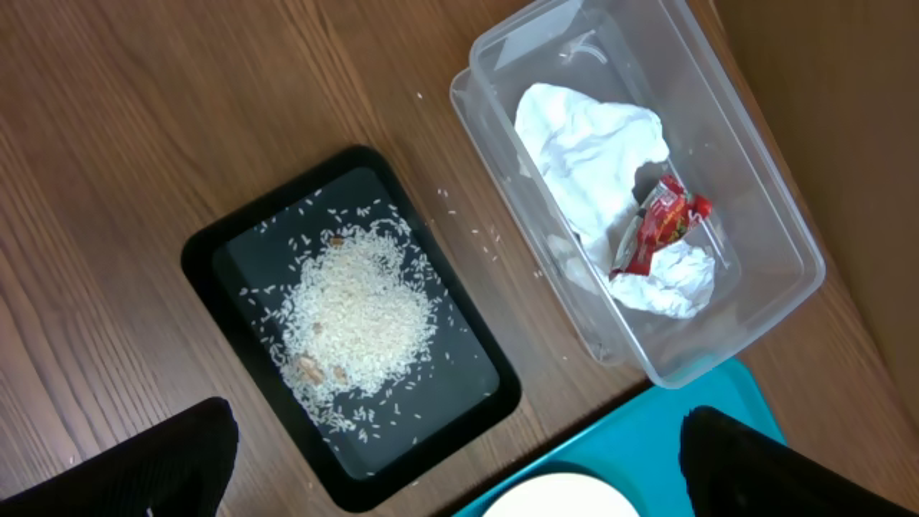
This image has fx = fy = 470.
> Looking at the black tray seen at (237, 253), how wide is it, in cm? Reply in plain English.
Side to side, the width of the black tray seen at (237, 253) is about 20.1 cm.
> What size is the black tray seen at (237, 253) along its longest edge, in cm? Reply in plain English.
Measured end to end, the black tray seen at (237, 253) is approximately 28.9 cm.
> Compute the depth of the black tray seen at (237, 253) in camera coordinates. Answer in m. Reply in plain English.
The black tray seen at (237, 253) is at a depth of 0.408 m.
